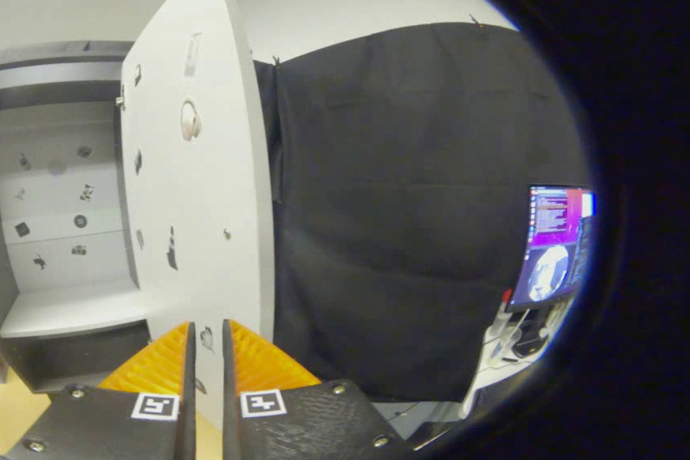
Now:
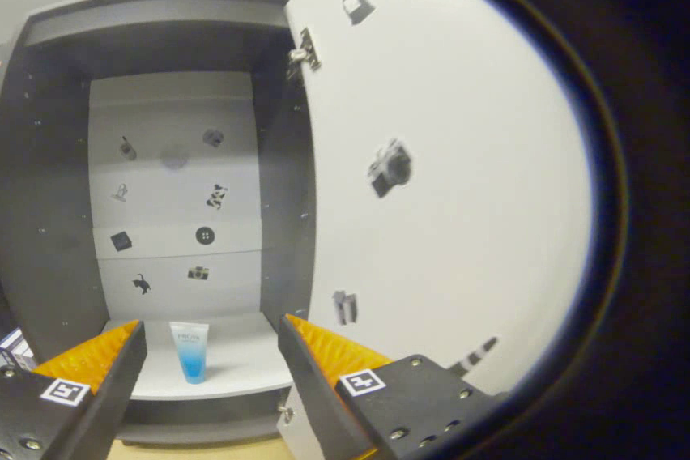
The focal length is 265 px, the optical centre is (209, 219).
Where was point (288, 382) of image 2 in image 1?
[140, 312]
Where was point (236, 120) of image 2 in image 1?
[101, 137]
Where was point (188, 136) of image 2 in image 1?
[66, 151]
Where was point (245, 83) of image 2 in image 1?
[108, 109]
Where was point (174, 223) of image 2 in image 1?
[59, 214]
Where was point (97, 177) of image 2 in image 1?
[3, 183]
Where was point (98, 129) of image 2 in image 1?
[5, 148]
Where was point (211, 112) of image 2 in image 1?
[82, 133]
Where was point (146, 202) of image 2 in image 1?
[39, 200]
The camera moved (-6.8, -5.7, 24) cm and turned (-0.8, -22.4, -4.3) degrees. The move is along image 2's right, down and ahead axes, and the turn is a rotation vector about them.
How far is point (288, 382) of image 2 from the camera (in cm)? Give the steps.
Same point in image 1: (140, 312)
Lens distortion: too large to triangulate
Depth ~ 30.5 cm
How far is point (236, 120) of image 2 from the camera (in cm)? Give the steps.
Same point in image 1: (101, 137)
Lens distortion: too large to triangulate
Depth ~ 52.0 cm
